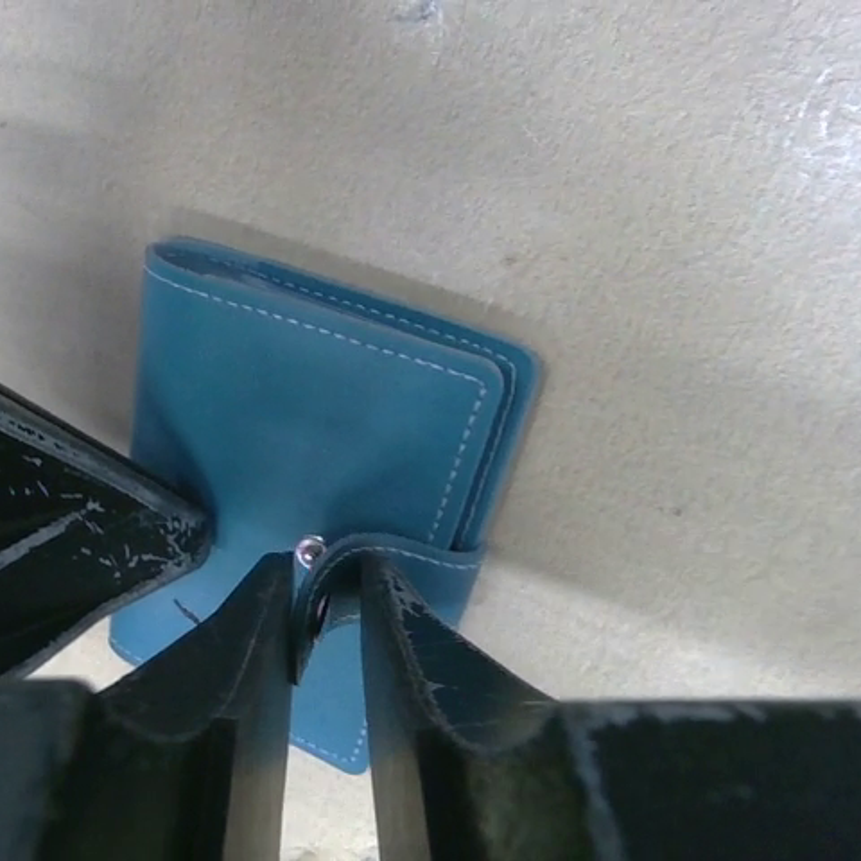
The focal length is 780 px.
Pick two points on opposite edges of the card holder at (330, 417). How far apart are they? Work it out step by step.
Actual size ≈ 7.9 cm
Edges: (131, 448), (503, 482)
Size in the image = sqrt((503 - 131)^2 + (482 - 448)^2) = 374 px
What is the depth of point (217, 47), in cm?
14.4
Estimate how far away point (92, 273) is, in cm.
17.2
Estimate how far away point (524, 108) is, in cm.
12.9
